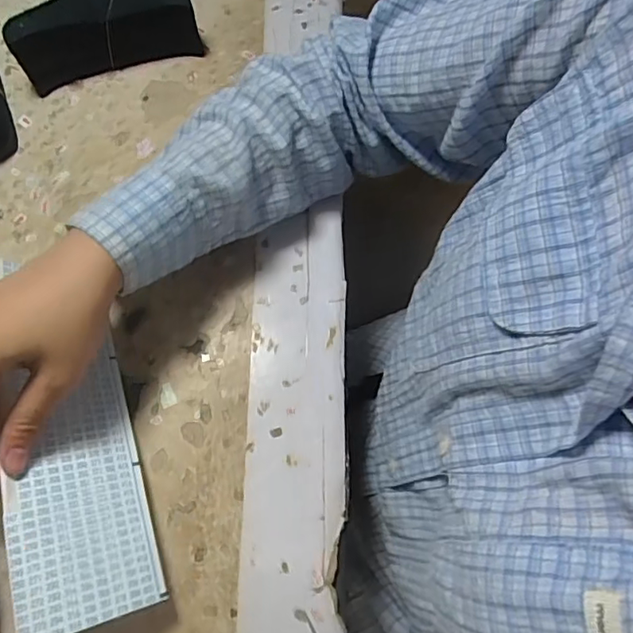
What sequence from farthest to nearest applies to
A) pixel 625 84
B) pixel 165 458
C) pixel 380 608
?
pixel 380 608 → pixel 165 458 → pixel 625 84

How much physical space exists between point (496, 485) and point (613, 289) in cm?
9.8

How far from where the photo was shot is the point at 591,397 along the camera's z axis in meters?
0.196

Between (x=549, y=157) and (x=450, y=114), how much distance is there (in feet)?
0.273

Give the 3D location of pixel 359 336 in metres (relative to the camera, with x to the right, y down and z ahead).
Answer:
(0.042, 0.019, 0.548)

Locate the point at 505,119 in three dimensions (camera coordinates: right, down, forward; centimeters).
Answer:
(10.0, -10.5, 29.2)

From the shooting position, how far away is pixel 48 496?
0.280 metres

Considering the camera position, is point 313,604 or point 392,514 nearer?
point 313,604

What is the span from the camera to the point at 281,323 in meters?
0.366

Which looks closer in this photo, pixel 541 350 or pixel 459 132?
pixel 541 350

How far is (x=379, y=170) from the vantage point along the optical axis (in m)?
0.404

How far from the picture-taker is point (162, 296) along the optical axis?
14.39 inches

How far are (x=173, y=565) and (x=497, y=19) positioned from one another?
33.1 centimetres

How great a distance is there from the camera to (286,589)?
312 mm

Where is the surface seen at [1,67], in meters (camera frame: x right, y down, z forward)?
(-0.257, -0.203, 0.423)

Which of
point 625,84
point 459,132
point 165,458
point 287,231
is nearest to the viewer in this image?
point 625,84

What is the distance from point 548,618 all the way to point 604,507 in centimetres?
4.2

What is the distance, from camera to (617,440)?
0.204 metres

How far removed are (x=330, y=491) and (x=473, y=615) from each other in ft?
0.384

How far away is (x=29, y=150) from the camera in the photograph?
1.311 ft

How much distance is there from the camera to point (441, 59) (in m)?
0.287

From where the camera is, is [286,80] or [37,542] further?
[286,80]
